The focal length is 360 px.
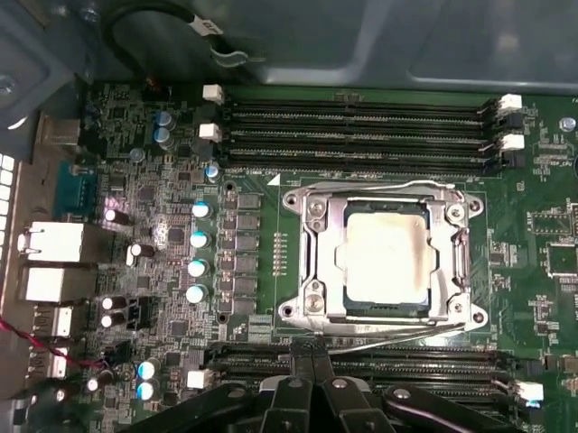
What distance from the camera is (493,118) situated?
179mm

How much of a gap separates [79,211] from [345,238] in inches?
5.23

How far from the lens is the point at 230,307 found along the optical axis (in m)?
0.175

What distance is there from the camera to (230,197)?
0.184m

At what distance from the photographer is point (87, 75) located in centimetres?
15.1

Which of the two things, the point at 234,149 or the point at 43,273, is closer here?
the point at 43,273

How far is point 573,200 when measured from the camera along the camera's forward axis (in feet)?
0.605

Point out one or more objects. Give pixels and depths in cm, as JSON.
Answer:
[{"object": "motherboard", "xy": [180, 298], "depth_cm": 17.7}]

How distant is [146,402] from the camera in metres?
0.170

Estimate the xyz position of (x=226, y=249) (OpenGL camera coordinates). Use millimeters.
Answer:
(-30, -15, -180)

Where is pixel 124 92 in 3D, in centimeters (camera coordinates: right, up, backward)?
(-8.8, 6.9, -19.3)

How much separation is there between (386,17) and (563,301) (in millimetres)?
161

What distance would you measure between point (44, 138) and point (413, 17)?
168 millimetres

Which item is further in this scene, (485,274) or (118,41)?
(485,274)

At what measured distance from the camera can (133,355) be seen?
0.569 ft

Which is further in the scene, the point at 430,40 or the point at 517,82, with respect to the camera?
the point at 517,82

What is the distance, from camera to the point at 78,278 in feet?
0.532

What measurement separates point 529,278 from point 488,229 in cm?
3.1
